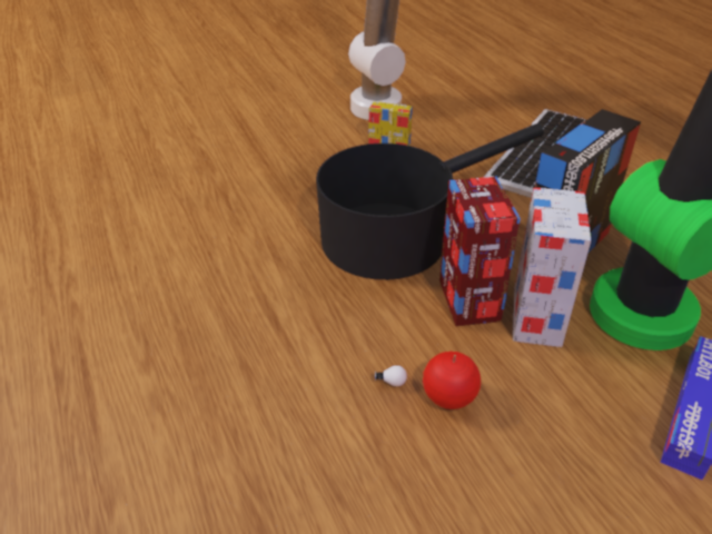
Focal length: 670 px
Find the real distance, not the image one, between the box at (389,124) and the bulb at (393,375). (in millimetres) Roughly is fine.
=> 566
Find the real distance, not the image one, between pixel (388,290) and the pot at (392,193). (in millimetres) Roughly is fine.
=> 215
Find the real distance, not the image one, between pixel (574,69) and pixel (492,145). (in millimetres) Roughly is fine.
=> 652
